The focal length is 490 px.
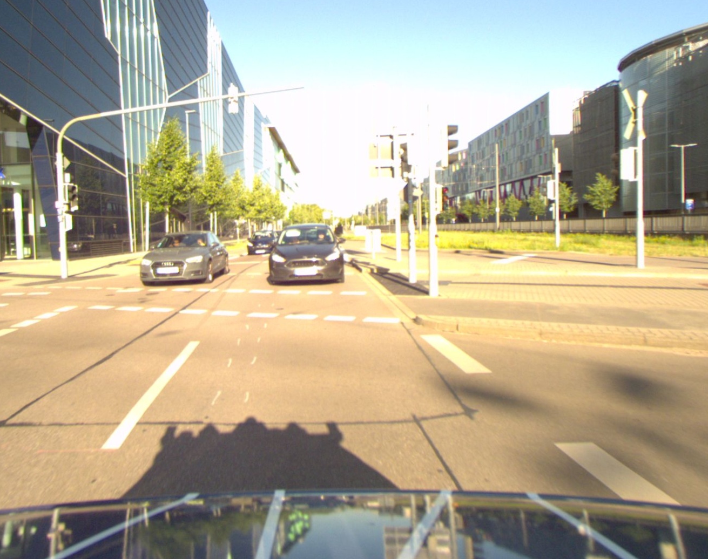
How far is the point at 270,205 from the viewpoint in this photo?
61.9 m

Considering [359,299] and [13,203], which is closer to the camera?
[359,299]

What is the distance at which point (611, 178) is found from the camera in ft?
219

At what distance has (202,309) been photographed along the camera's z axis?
913 centimetres

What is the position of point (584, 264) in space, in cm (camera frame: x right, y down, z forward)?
(502, -40, 1210)

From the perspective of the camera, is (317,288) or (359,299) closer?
(359,299)

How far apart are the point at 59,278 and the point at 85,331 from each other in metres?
9.57

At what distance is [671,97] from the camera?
70.3 m

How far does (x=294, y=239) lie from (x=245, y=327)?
530cm

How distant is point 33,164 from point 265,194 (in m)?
31.1

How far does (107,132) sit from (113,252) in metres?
6.97

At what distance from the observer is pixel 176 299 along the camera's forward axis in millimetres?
10442

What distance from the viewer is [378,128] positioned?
16661 millimetres

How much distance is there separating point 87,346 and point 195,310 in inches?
109

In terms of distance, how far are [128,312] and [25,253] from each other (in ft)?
72.0

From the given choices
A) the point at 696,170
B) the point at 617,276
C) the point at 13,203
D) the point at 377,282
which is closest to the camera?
the point at 377,282

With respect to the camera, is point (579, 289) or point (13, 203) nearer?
point (579, 289)

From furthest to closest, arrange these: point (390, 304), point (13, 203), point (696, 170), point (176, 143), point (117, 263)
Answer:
point (696, 170), point (13, 203), point (176, 143), point (117, 263), point (390, 304)

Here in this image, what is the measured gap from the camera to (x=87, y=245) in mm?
23825

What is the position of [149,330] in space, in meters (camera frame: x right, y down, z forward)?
(-3.28, 0.80, 7.37)

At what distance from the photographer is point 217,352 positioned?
615cm

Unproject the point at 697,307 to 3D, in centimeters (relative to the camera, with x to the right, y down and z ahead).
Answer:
(434, 33, 723)

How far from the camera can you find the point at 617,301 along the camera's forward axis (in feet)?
25.0
